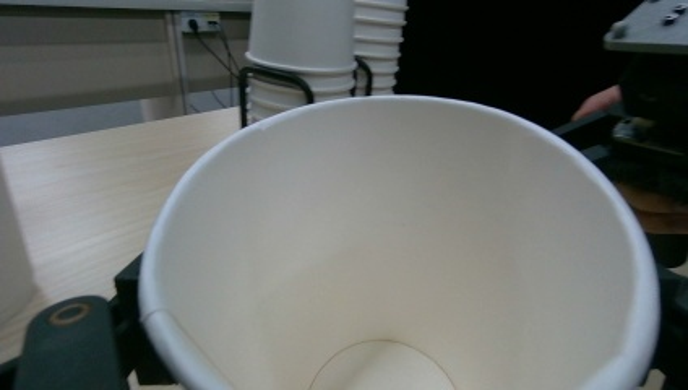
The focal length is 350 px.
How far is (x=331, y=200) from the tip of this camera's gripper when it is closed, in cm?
2.3

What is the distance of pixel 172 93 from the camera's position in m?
1.580

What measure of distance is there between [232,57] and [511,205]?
5.952 feet

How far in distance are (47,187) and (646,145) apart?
45.4 centimetres

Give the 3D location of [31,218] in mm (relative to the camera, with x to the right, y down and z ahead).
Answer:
(-260, 19, 291)

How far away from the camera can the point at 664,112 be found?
0.158 m

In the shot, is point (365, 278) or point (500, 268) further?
point (365, 278)

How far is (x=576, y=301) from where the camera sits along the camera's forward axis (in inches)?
2.96

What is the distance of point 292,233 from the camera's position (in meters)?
0.121

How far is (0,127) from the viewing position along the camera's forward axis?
1.202 meters

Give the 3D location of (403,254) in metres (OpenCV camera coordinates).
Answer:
(0.024, 0.024, 0.145)

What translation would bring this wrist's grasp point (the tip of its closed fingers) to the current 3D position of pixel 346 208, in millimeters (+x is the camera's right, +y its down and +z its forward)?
(-9, -2, 22)

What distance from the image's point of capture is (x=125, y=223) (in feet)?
0.971

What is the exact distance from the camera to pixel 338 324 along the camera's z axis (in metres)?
0.156

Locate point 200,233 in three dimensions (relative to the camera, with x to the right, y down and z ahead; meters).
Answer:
(-0.034, 0.009, 0.084)

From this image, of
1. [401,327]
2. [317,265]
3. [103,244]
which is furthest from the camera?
[103,244]

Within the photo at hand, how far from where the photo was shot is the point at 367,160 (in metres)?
0.127

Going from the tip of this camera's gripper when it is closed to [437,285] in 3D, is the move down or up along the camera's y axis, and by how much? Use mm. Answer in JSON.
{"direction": "down", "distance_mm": 28}

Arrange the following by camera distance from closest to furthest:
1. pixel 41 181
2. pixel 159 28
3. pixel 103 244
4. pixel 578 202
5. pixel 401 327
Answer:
pixel 578 202 → pixel 401 327 → pixel 103 244 → pixel 41 181 → pixel 159 28

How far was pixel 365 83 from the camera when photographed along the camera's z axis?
33.6 cm

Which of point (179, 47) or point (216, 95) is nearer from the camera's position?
point (179, 47)

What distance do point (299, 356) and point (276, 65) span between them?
0.643 ft

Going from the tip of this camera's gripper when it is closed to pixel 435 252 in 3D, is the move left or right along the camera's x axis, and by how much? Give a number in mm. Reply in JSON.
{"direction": "right", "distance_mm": 26}

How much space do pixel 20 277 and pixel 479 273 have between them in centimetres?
25.9

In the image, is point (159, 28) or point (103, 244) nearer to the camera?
point (103, 244)

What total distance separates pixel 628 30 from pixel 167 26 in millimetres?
1667

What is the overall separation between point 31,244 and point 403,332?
28.3 centimetres
